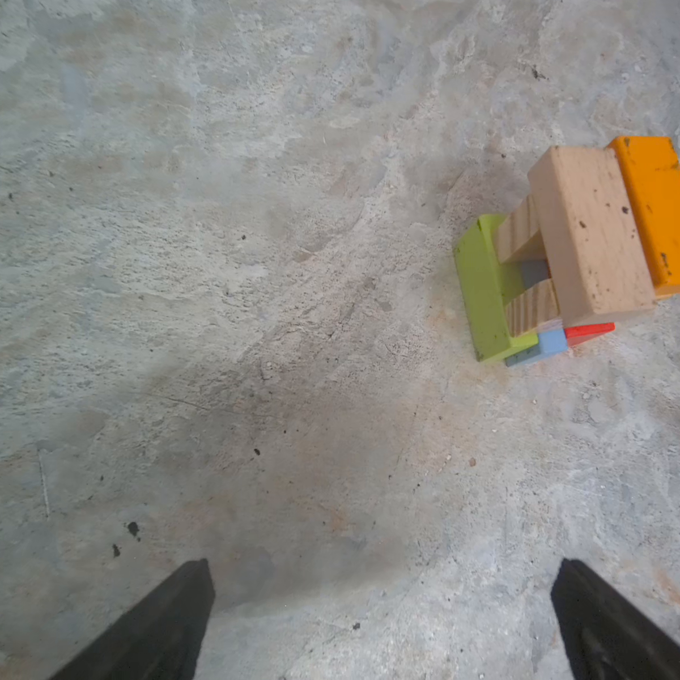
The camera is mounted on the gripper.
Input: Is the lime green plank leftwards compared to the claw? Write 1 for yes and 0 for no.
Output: 0
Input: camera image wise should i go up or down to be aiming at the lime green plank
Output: up
